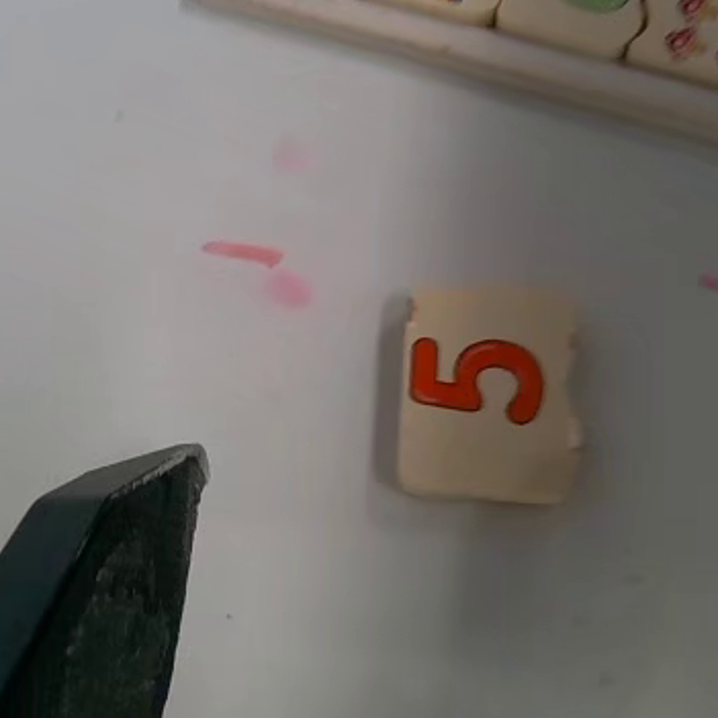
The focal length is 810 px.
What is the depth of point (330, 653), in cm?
11.4
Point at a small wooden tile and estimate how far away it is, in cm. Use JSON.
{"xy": [487, 424], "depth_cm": 12.5}
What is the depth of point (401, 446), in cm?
12.4
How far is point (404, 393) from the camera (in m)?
0.127
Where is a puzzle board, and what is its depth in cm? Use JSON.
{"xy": [678, 11], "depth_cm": 16.2}
